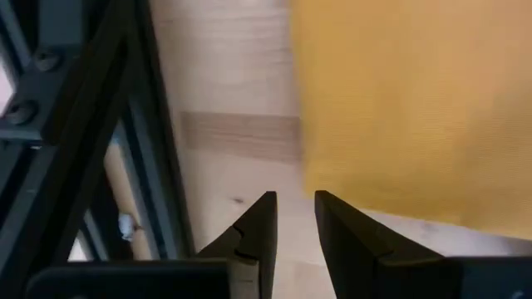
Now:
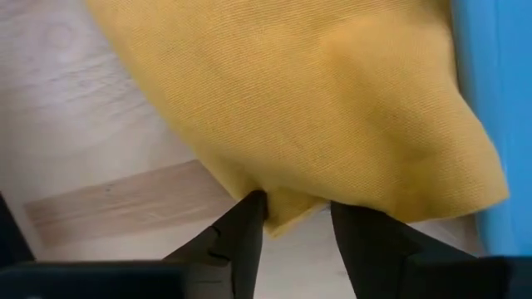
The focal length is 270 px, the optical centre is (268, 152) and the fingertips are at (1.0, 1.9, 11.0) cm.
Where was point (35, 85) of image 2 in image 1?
[221, 20]
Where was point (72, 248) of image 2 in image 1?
[205, 155]
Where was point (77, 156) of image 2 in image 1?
[233, 87]
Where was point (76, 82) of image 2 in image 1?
[251, 26]
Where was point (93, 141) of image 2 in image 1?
[248, 79]
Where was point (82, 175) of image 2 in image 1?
[230, 104]
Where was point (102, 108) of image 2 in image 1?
[264, 54]
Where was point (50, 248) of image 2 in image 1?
[190, 149]
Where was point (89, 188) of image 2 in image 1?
[230, 115]
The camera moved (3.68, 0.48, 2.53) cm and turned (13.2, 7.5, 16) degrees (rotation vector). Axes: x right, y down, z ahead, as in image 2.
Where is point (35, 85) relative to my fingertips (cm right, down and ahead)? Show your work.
In image 1: (221, 20)
Lens distortion: small
Corrected for the turn = (221, 20) rotated by (-13.2, -7.5, -16) degrees = (163, 108)
Disparity in x = 163 - 35 = 128 px
Pixels from centre = 163 - 268 = -105 px
Depth = (focal length × move right - pixels from centre × move ahead) / disparity = (270 × 3.68 - (-105) × 2.53) / 128 = (993.6 - (-265.65)) / 128 = 1259.25 / 128 = 9.8 cm
Right of the camera = (x - centre x) × depth / focal length = (35 - 268) × 9.8 / 270 = -8.5 cm
Down from the camera = (y - centre y) × depth / focal length = (85 - 152) × 9.8 / 270 = -2.4 cm
From the fingertips = (right, down, depth) - fingertips = (-8.5, -2.4, 9.8) - (1.0, 1.9, 11.0) = (-9.5, -4.3, -1.2) cm
Would the fingertips close on that exact spot? no
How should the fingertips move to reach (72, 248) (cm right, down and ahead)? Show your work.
In image 1: (205, 155)
Lens distortion: small
Corrected for the turn = (205, 155) rotated by (-13.2, -7.5, -16) degrees = (176, 243)
Disparity in x = 176 - 72 = 104 px
Pixels from centre = 176 - 268 = -92 px
Depth = (focal length × move right - pixels from centre × move ahead) / disparity = (270 × 3.68 - (-92) × 2.53) / 104 = (993.6 - (-232.76)) / 104 = 1226.36 / 104 = 11.8 cm
Right of the camera ≈ -8.7 cm
Down from the camera ≈ 4.3 cm
From the fingertips = (right, down, depth) - fingertips = (-8.7, 4.3, 11.8) - (1.0, 1.9, 11.0) = (-9.7, 2.4, 0.8) cm
Would the fingertips close on that exact spot? no
